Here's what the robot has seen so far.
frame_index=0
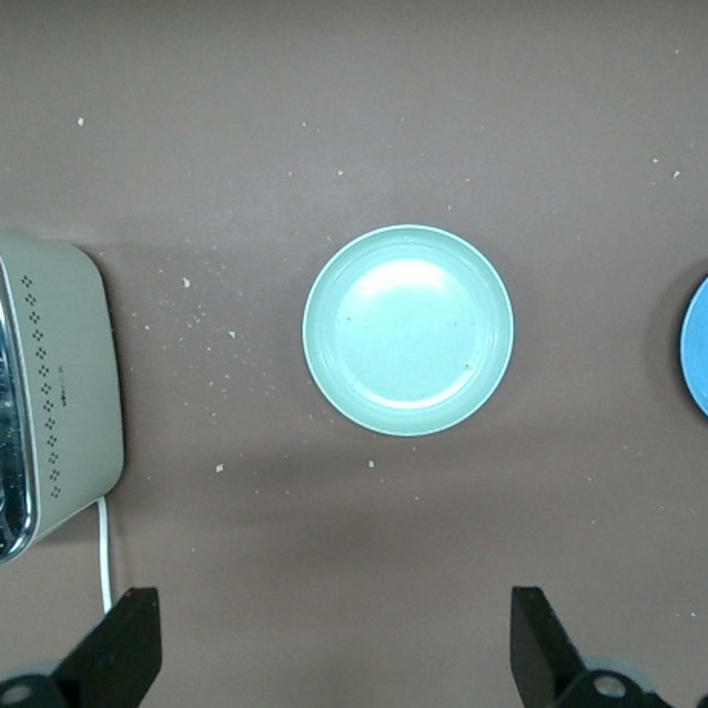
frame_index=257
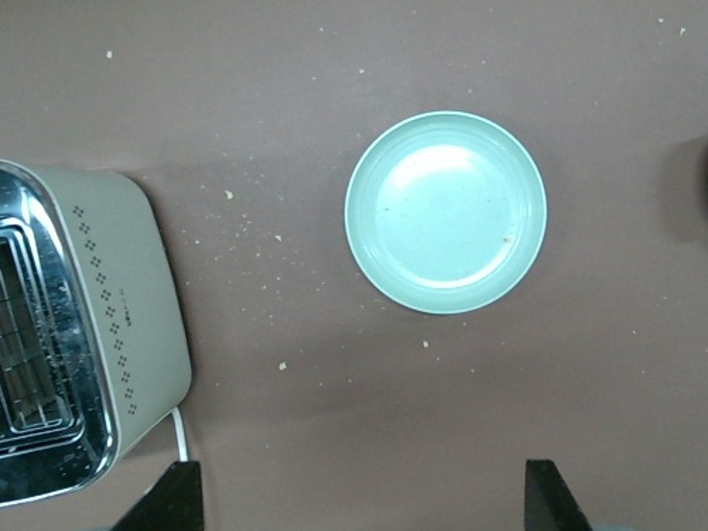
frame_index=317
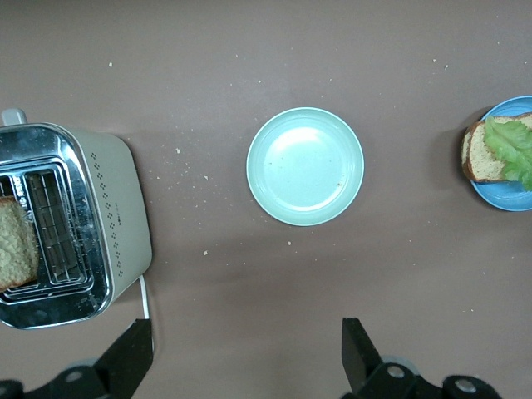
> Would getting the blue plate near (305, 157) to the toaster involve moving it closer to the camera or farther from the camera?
closer
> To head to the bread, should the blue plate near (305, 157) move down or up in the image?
down
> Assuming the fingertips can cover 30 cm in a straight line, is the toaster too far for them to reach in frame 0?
Yes
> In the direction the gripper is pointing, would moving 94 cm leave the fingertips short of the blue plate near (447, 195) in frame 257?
No
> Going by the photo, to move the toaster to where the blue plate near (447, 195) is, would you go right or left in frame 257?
right
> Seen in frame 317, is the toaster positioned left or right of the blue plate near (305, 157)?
left
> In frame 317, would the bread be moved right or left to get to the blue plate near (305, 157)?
right
